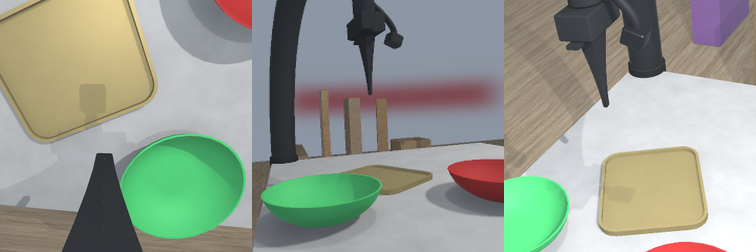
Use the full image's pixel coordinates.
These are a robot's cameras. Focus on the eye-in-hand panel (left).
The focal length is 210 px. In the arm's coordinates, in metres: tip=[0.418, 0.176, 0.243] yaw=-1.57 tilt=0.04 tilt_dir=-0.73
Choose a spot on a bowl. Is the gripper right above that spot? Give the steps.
Bowl: at (183, 186)
Going straight down, the gripper lands at: (102, 91)
Gap right in the image ~ 0.136 m
Gap up in the image ~ -0.157 m
Image right, in the arm's axes = (cos(yaw), sin(yaw)) = (cos(-1.57), sin(-1.57)) = (0.001, -1.000)
Image up, in the arm's axes = (-sin(yaw), cos(yaw)) = (1.000, 0.001)
Move = gap right * image right + gap up * image up = 0.136 * (0.001, -1.000) + (-0.157) * (1.000, 0.001) = (-0.157, -0.136) m
New position = tip + move = (0.418, 0.176) + (-0.157, -0.136) = (0.261, 0.040) m
Distance to move = sqrt((-0.157)**2 + (-0.136)**2) = 0.208 m
Lined up (within 0.02 m)? 0.208 >= 0.02, so no
